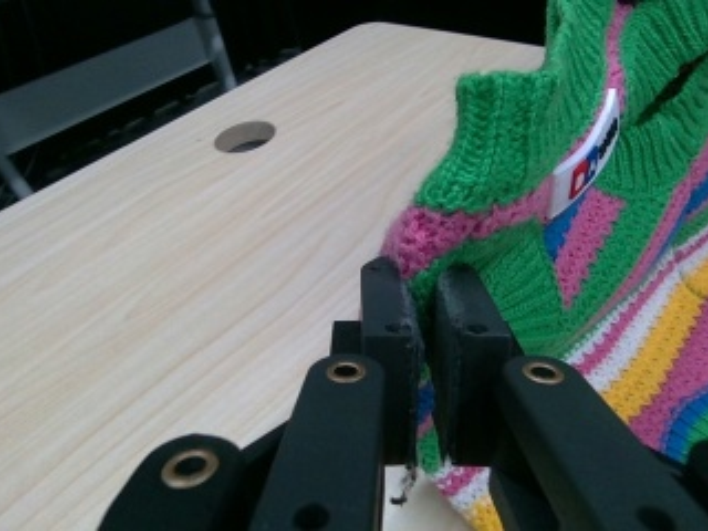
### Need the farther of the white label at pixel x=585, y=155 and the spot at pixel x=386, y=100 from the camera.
the spot at pixel x=386, y=100

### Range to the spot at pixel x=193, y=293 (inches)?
approx. 10.5 in

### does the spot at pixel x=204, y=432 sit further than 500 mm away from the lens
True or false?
false

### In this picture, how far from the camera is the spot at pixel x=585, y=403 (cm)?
approx. 6.0 cm

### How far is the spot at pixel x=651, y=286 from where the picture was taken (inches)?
approx. 7.4 in

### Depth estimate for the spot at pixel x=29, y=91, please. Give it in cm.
approx. 132.5 cm

